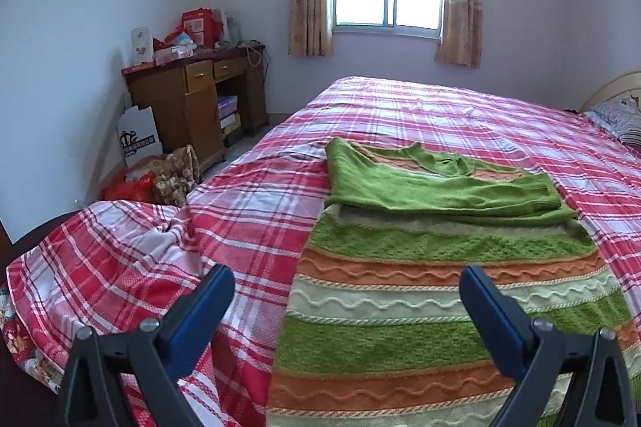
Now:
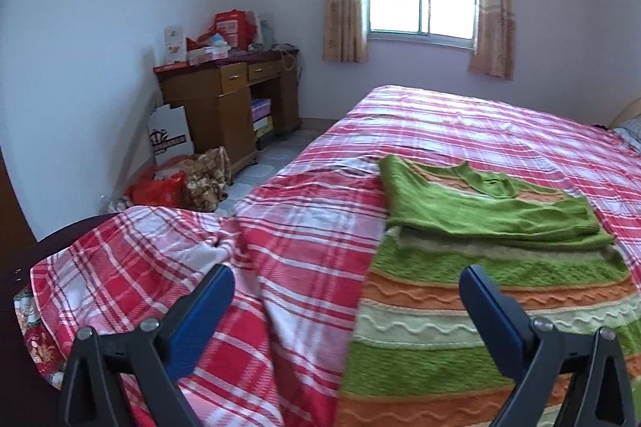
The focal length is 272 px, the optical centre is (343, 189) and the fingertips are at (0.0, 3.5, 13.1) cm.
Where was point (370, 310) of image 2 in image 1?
[304, 285]
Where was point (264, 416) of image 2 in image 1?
[198, 387]
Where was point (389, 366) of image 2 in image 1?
[323, 342]
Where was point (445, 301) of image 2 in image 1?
[383, 276]
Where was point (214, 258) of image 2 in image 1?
[163, 242]
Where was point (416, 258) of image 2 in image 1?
[354, 234]
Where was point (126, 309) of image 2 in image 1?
[87, 294]
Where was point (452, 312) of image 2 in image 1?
[390, 287]
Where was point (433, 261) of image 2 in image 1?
[373, 237]
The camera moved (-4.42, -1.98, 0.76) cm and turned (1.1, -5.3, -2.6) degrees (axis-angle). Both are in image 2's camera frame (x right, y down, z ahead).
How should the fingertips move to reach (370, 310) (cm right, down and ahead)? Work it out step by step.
In image 1: (304, 285)
Lens distortion: too large to triangulate
Estimated depth: about 23.9 cm
Right of the camera: about 2.5 cm
Down from the camera: about 11.4 cm
From the fingertips = (right, down, depth) - fingertips = (2.5, 11.4, 23.9) - (0.0, 3.5, 13.1) = (2.5, 7.9, 10.8) cm
Would closing now pinch that exact spot? no
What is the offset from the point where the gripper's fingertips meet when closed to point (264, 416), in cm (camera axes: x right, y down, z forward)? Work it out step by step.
In image 1: (198, 387)
Lens distortion: too large to triangulate
Estimated depth: about 13.9 cm
Right of the camera: about -5.8 cm
Down from the camera: about 16.4 cm
From the fingertips = (right, down, depth) - fingertips = (-5.8, 16.4, 13.9) - (0.0, 3.5, 13.1) = (-5.8, 12.9, 0.8) cm
Would closing now pinch that exact spot? no
